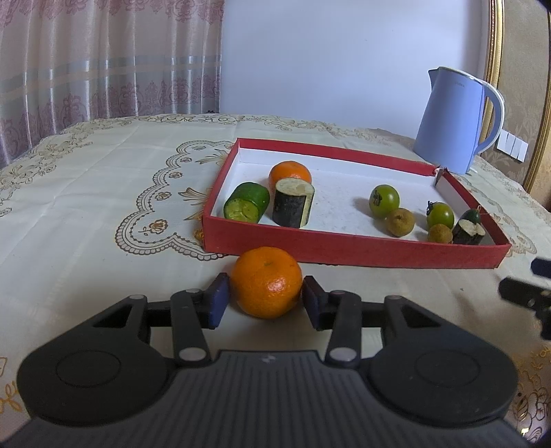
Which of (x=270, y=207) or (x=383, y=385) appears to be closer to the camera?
(x=383, y=385)

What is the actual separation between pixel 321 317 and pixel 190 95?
4.138ft

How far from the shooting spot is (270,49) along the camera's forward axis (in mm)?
1023

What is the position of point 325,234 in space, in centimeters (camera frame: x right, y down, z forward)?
(3.9, 1.1, 17.4)

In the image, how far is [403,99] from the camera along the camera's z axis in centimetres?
94.0

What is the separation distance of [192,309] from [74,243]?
0.575 feet

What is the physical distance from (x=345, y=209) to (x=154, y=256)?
193 millimetres

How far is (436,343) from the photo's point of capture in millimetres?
56

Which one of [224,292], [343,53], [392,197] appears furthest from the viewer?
[343,53]

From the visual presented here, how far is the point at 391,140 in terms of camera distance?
1.892 feet

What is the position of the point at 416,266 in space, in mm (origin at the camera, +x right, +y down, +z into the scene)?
(129, 42, 195)

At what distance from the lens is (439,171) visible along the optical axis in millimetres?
336

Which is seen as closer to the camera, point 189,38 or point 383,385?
point 383,385

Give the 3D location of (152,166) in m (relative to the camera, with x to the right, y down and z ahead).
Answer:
(-0.157, -0.069, 0.317)

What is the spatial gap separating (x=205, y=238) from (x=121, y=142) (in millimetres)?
337

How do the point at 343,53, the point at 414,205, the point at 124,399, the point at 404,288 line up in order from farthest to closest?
the point at 343,53, the point at 414,205, the point at 404,288, the point at 124,399

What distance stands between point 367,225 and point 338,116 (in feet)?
3.283

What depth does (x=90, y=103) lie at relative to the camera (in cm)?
63.3

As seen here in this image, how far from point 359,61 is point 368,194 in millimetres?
945

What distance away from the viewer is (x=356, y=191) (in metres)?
0.305

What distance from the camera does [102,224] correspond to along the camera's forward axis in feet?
0.681

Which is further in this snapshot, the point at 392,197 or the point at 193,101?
the point at 193,101

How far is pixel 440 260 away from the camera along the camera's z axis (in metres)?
0.188
